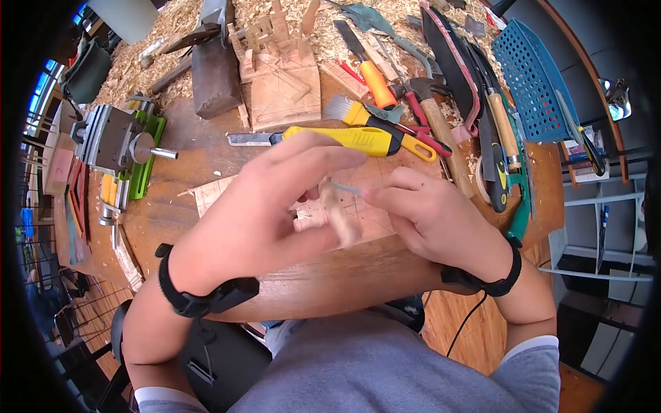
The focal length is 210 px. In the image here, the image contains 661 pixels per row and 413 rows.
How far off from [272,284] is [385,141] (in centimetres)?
22.7

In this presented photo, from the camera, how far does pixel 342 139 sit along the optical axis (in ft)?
0.781

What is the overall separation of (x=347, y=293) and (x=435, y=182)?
17.7 centimetres

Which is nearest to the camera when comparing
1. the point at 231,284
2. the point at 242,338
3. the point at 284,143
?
the point at 284,143

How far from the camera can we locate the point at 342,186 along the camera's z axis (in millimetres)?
248

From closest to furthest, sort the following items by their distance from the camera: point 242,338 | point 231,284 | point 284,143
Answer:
point 284,143 → point 231,284 → point 242,338

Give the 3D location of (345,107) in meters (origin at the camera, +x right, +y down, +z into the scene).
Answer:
(0.009, -0.127, 0.251)

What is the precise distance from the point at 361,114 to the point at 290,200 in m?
0.176

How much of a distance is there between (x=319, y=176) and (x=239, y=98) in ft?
0.644

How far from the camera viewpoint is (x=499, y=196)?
0.251 m

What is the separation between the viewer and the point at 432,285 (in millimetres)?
270

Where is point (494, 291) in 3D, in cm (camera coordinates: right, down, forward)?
(17.3, 9.4, 17.4)

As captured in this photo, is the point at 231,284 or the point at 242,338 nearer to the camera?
the point at 231,284

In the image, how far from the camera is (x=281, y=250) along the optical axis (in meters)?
0.135

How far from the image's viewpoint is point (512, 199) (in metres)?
0.287

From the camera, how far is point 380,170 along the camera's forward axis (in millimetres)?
252

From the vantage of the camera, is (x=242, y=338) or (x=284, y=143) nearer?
(x=284, y=143)

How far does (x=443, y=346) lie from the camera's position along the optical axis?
3.380 feet

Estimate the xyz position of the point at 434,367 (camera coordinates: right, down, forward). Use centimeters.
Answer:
(12.2, 20.4, 19.0)

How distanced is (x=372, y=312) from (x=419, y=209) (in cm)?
30.2

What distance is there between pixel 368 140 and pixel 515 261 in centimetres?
22.8

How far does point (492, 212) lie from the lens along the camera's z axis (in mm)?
281
